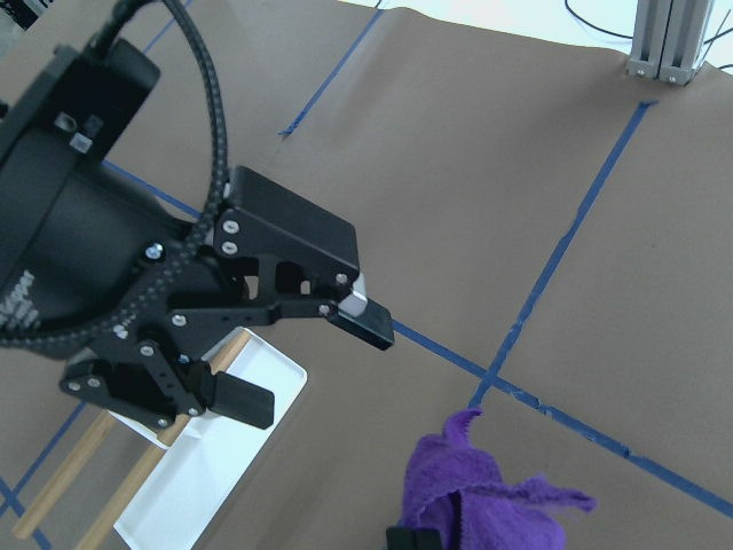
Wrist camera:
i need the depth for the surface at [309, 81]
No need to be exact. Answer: Its depth is about 0.77 m.
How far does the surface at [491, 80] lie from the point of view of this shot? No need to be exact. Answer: About 0.66 m.
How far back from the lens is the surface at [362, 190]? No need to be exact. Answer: Somewhere near 0.65 m.
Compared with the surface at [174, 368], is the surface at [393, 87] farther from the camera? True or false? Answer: true
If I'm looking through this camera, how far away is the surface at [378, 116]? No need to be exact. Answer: Somewhere near 0.69 m.
